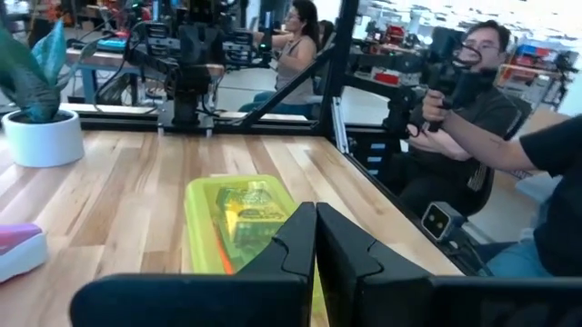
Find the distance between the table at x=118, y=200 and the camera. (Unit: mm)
About 446 mm.
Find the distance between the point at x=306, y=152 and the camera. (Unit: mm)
About 729 mm.
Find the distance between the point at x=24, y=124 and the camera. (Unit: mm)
About 461 mm.
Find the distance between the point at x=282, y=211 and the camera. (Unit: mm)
About 386 mm.
